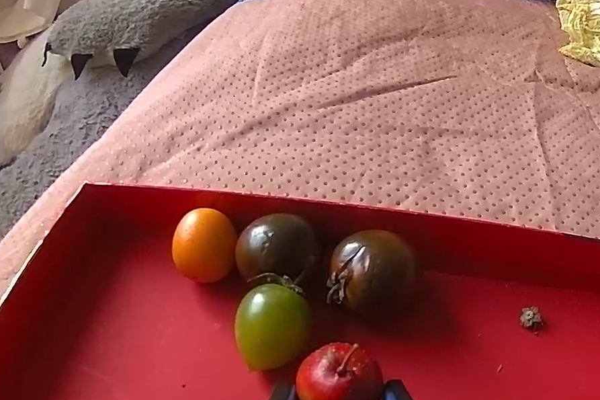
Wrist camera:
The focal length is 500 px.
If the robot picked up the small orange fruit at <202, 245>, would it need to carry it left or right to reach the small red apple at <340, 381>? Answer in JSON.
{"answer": "right"}
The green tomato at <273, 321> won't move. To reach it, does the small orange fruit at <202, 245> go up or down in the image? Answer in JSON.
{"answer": "down"}
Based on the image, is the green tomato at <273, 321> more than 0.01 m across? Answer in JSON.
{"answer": true}
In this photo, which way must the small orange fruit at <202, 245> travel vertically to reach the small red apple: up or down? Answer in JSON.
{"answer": "down"}
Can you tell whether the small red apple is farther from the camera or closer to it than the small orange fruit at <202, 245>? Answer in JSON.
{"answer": "closer"}
